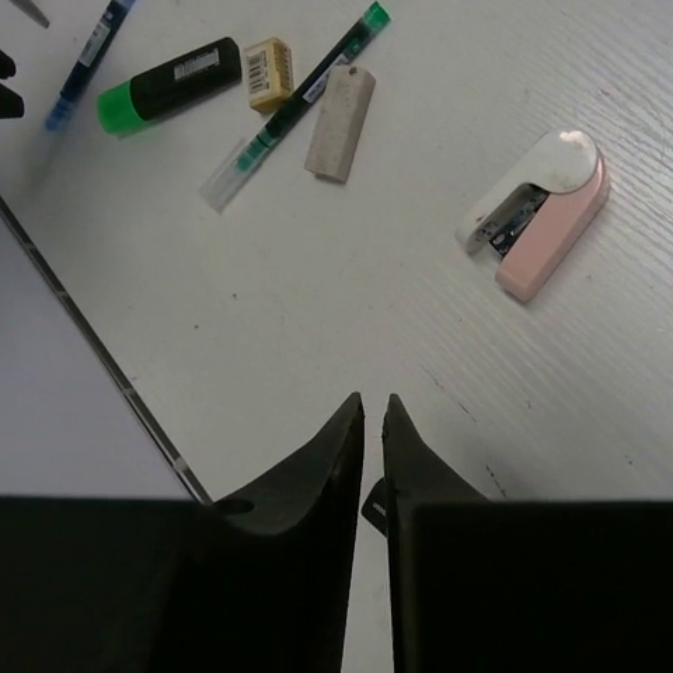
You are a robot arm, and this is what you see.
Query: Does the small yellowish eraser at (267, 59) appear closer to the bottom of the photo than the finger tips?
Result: No.
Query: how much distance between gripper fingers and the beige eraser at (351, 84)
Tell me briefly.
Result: Approximately 18.9 cm.
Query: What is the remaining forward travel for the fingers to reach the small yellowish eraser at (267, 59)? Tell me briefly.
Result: 21.8 cm.
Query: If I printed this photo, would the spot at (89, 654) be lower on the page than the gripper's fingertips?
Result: Yes.
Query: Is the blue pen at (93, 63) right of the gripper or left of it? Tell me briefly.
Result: Left.
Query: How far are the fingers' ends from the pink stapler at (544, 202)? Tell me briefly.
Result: 11.8 cm, roughly.
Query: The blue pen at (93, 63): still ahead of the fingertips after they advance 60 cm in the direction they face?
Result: No
